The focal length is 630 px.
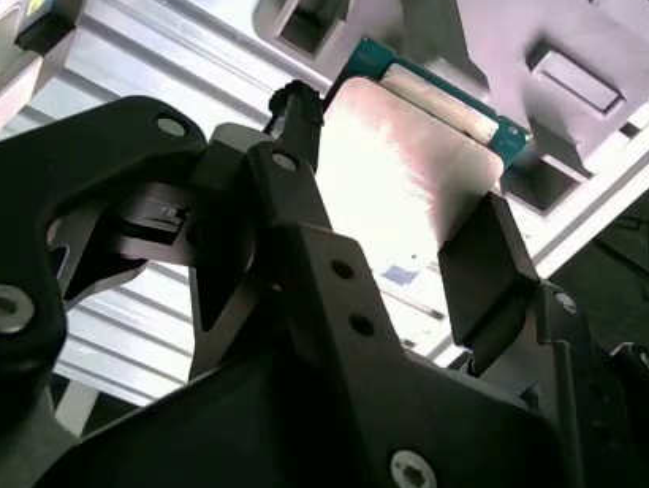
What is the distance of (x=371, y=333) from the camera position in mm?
83

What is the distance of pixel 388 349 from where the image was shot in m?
0.08

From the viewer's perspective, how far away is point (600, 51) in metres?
0.34

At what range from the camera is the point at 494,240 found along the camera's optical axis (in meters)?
0.14

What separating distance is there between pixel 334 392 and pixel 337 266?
0.02m

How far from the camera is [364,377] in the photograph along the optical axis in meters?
0.07

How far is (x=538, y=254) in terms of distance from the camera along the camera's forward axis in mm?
446

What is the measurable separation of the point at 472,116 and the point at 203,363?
8.0 centimetres

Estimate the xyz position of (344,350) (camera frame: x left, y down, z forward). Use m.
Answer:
(-0.002, 0.013, 0.076)

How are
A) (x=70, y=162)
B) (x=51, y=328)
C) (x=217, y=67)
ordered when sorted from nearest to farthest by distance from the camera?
1. (x=51, y=328)
2. (x=70, y=162)
3. (x=217, y=67)

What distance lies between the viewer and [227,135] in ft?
0.40

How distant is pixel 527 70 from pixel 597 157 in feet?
0.27

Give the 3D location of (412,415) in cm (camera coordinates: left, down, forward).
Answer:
(-1.0, 2.0, 7.3)

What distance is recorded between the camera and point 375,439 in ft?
0.22

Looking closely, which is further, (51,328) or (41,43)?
(41,43)

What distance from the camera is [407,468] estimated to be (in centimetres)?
6.8

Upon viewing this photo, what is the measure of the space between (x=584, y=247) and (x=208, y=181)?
151.3cm

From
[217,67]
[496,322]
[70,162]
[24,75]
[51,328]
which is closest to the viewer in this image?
[51,328]

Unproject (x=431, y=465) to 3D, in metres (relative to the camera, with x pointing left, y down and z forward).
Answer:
(-0.012, 0.024, 0.069)

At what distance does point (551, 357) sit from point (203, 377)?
5.6cm

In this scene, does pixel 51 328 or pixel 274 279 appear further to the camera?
pixel 274 279

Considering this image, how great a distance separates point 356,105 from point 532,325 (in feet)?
0.19

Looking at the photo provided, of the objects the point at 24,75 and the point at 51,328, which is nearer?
the point at 51,328
